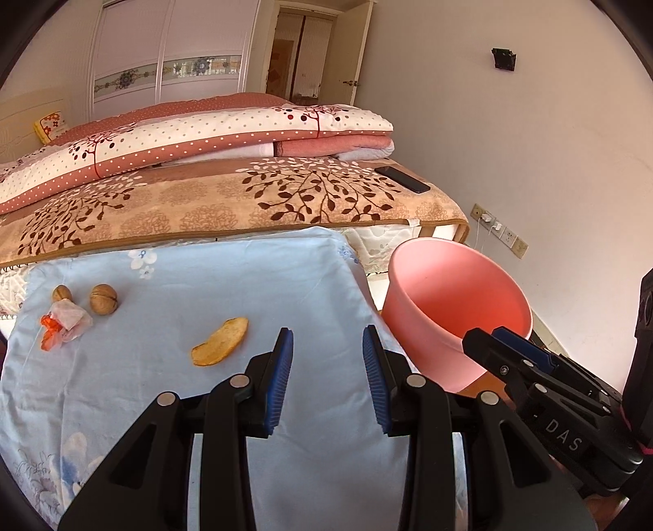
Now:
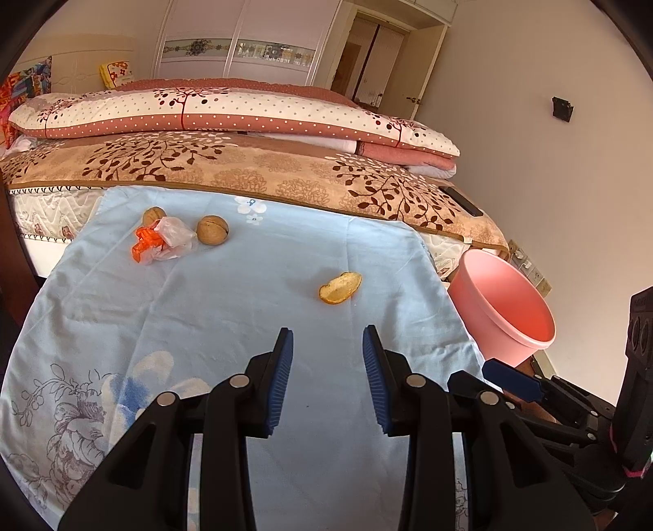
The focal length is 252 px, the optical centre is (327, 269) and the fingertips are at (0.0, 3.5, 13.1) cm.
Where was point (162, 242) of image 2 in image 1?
[60, 326]
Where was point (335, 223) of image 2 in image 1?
[230, 253]
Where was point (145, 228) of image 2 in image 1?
[45, 317]
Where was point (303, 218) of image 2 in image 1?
[194, 258]
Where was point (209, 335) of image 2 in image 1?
[108, 415]
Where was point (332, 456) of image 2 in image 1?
out of view
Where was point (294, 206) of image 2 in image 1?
[187, 244]
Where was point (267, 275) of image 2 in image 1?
[155, 339]
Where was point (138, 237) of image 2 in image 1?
[45, 325]
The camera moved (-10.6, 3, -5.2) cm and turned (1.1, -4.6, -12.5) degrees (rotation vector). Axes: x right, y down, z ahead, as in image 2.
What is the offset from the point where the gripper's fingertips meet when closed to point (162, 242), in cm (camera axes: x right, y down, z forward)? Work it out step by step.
Same point in image 1: (60, 326)
Lens distortion: too large to triangulate
Depth by eye ≈ 21.6 cm
Right of the camera ≈ -16.9 cm
Down from the camera ≈ -2.8 cm
From the fingertips = (right, down, depth) − fingertips = (-16.9, -2.8, 21.6) − (0.0, 3.5, 13.1) = (-16.9, -6.3, 8.5) cm
Between the fingers? no
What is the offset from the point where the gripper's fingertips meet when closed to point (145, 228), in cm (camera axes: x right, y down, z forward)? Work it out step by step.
Same point in image 1: (45, 317)
Lens distortion: too large to triangulate
Depth by eye ≈ 20.3 cm
Right of the camera ≈ -18.4 cm
Down from the camera ≈ -4.1 cm
From the fingertips = (right, down, depth) − fingertips = (-18.4, -4.1, 20.3) − (0.0, 3.5, 13.1) = (-18.4, -7.6, 7.2) cm
Between the fingers? no
